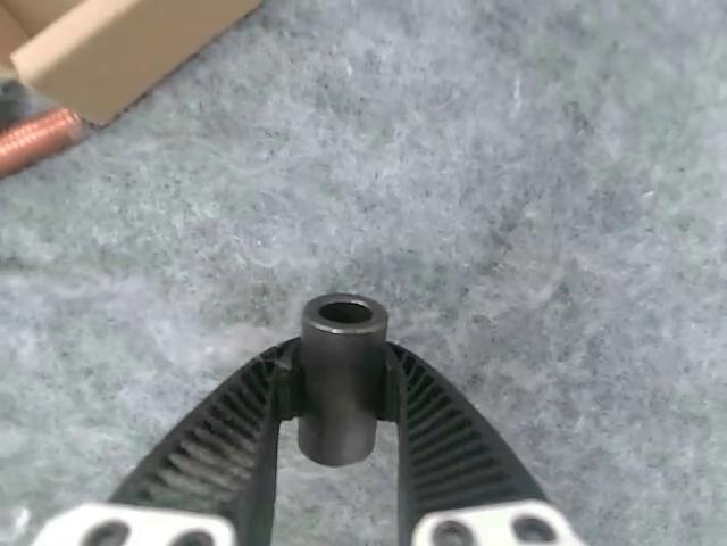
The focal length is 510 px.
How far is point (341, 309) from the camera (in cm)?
12.4
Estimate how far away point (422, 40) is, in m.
0.144
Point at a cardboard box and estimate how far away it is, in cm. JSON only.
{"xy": [126, 47], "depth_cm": 10.8}
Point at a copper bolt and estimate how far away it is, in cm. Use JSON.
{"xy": [40, 139], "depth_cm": 13.0}
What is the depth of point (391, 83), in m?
0.144
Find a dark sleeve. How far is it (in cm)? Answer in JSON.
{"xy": [342, 393], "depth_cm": 11.4}
